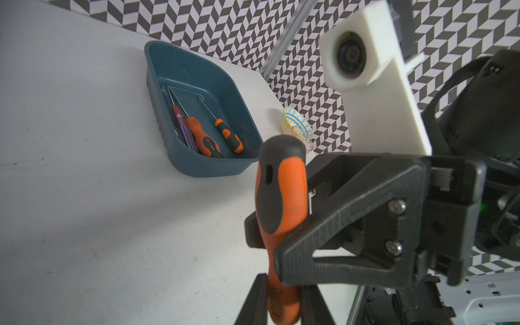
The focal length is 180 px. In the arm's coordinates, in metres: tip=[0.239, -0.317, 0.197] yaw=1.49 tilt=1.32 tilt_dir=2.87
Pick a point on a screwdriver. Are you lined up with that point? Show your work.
Screwdriver: pixel (281, 197)
Where the gripper would land if it went straight down: (271, 273)
Offset right in the picture ≈ -0.016 m, after correcting for the viewing angle (in raw pixels, the point is right of the landing spot)
Offset up in the picture ≈ 0.022 m
Picture right, in the arm's axes = (cos(yaw), sin(yaw)) = (cos(1.49), sin(1.49)) = (0.081, 0.997)
Picture up, in the arm's axes = (-sin(yaw), cos(yaw)) = (-0.997, 0.081)
Move = offset right * picture right + offset up * picture up = -0.016 * (0.081, 0.997) + 0.022 * (-0.997, 0.081) = (-0.023, -0.014) m
New position = tip + move = (0.239, -0.317) + (-0.023, -0.014) = (0.216, -0.331) m
Length of the move = sqrt((-0.023)^2 + (-0.014)^2) = 0.027 m
Lined up (within 0.02 m)? 0.027 >= 0.02, so no
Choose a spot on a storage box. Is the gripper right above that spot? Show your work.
Storage box: pixel (214, 169)
Where the gripper would land if it went straight down: (271, 273)
Offset right in the picture ≈ -0.010 m
Offset up in the picture ≈ 0.179 m
Picture right, in the arm's axes = (cos(yaw), sin(yaw)) = (cos(1.49), sin(1.49)) = (0.081, 0.997)
Picture up, in the arm's axes = (-sin(yaw), cos(yaw)) = (-0.997, 0.081)
Move = offset right * picture right + offset up * picture up = -0.010 * (0.081, 0.997) + 0.179 * (-0.997, 0.081) = (-0.179, 0.005) m
New position = tip + move = (0.239, -0.317) + (-0.179, 0.005) = (0.060, -0.312) m
Length of the move = sqrt((-0.179)^2 + 0.005^2) = 0.179 m
Lined up (within 0.02 m)? 0.179 >= 0.02, so no
